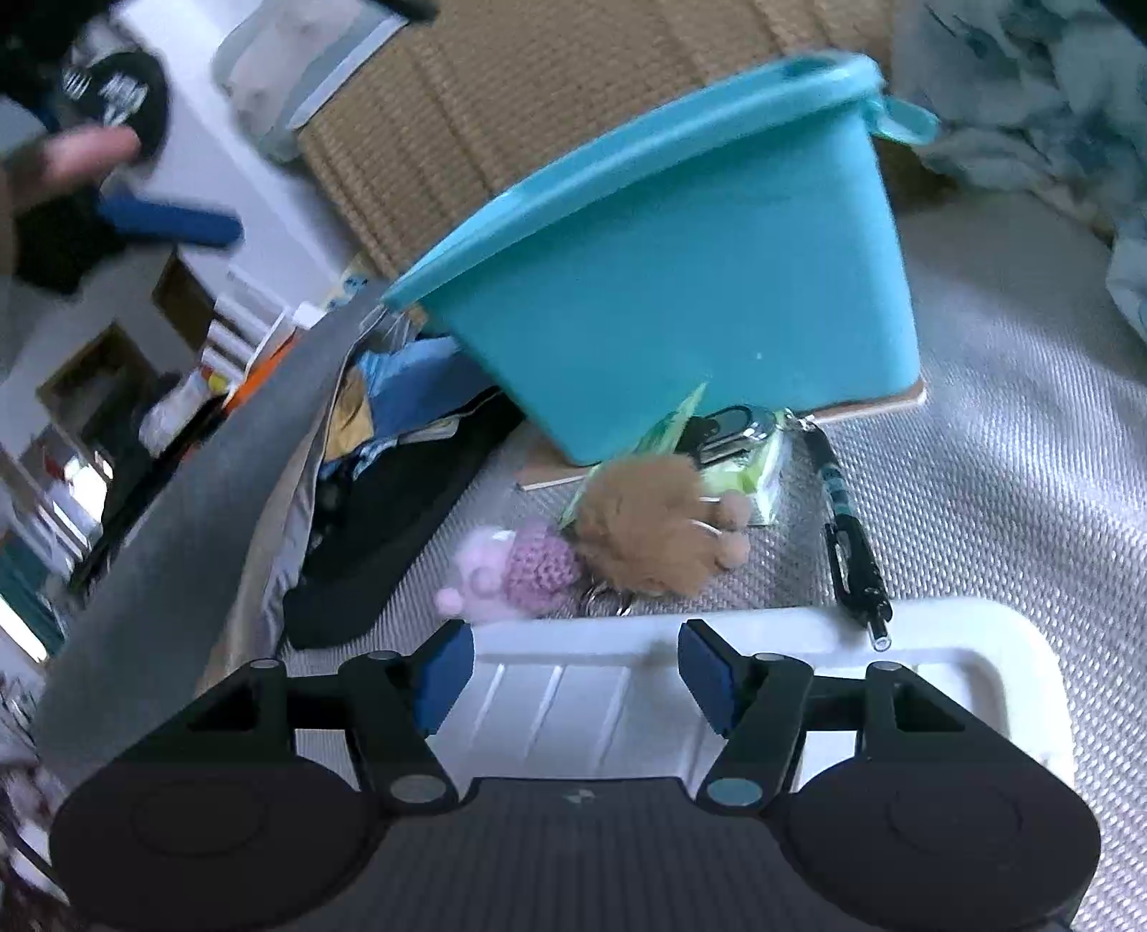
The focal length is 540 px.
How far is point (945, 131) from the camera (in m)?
0.239
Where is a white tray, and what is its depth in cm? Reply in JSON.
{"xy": [591, 697], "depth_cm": 18.7}
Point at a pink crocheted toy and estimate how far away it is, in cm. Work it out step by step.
Position in the image: (511, 574)
Opposite edges: (459, 574), (580, 574)
Apparent span = 580 - 459 = 121 px
Physical span ~ 5.3 cm
Distance from the camera = focal length * physical span / apparent span = 540 * 5.3 / 121 = 23.7 cm
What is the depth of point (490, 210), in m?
0.321
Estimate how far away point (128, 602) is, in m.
0.284
